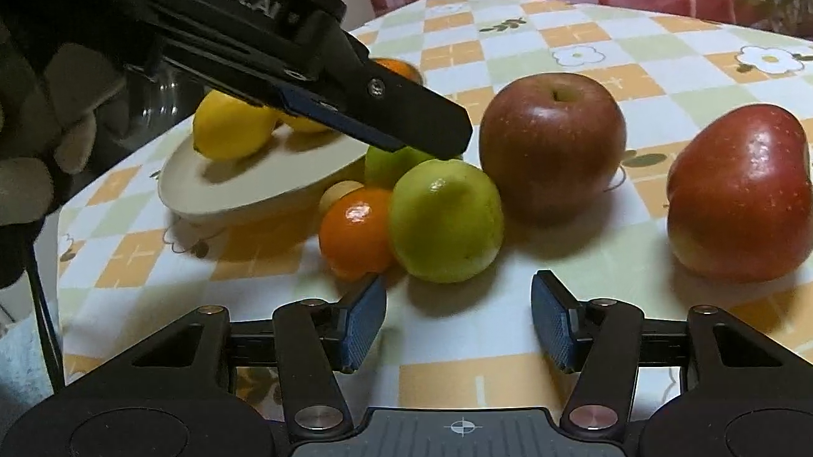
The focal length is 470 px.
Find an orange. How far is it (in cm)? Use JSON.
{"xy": [355, 246], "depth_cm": 18.3}
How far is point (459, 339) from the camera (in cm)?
16.4
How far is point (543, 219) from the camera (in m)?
0.200
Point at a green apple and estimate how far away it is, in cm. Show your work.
Position in the image: (445, 212)
Edges: (389, 220), (503, 220)
Span in the image = 503 - 389 = 114 px
True span ~ 4.2 cm
Depth = focal length * true span / span in the image = 470 * 4.2 / 114 = 17.3 cm
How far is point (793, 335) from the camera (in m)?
0.124
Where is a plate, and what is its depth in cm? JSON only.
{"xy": [296, 167], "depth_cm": 28.8}
